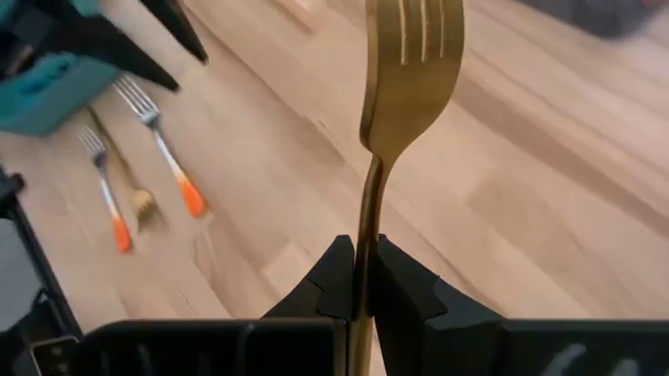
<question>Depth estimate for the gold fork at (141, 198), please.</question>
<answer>about 38.4 centimeters</answer>
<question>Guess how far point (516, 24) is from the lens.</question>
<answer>about 32.2 centimeters</answer>
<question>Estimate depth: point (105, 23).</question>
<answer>about 22.9 centimeters</answer>
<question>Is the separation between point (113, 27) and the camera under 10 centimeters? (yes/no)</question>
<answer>no</answer>
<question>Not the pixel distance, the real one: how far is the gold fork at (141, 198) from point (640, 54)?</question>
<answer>about 50.6 centimeters</answer>
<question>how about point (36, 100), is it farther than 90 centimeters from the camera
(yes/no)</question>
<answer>no</answer>
